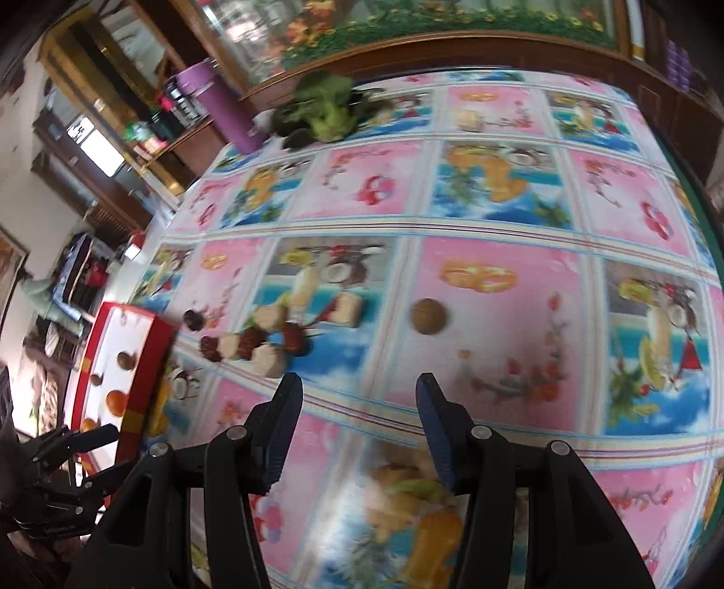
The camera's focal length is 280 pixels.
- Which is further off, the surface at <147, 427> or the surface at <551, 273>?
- The surface at <147, 427>
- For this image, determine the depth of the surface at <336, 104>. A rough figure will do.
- 0.30 m
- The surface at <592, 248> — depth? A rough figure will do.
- 0.15 m
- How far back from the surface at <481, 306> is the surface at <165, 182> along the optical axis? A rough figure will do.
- 1.46 m
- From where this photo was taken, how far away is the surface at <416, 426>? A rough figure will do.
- 0.15 m
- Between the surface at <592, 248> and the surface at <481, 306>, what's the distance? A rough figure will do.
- 0.11 m
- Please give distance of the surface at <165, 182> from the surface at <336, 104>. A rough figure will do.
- 2.12 m
